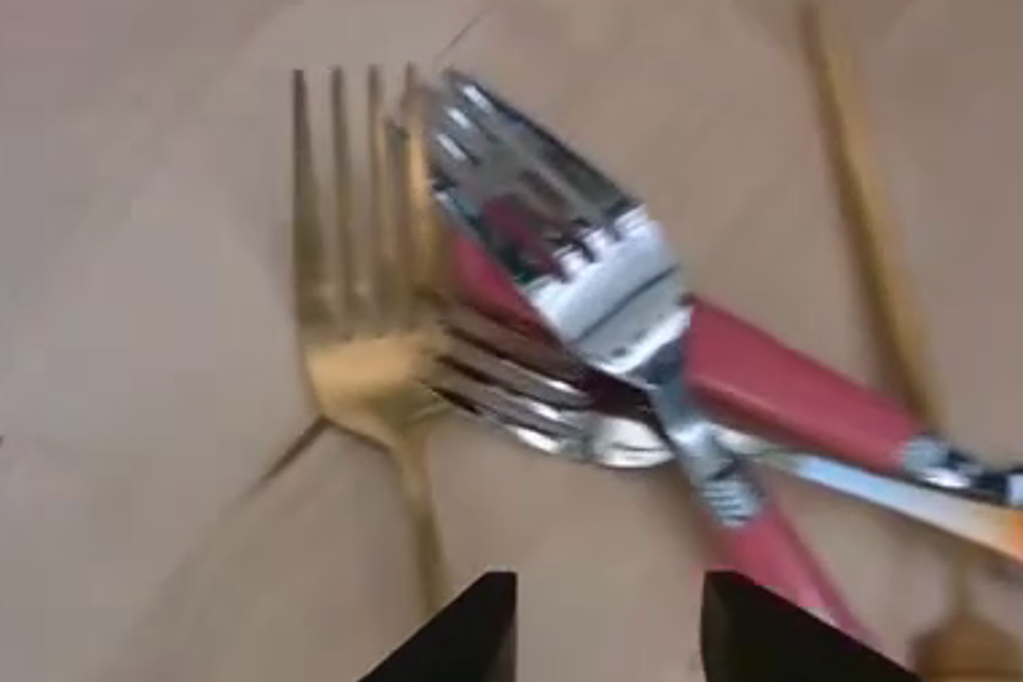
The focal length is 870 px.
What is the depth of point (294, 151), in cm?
15.0
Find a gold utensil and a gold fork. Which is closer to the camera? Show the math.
Gold utensil: pixel (967, 656), depth ≈ 19.3 cm
Gold fork: pixel (371, 272), depth ≈ 15.4 cm
Depths: 15.4 < 19.3
Closer to the camera: gold fork
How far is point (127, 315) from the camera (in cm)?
14.3
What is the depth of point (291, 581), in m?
0.15
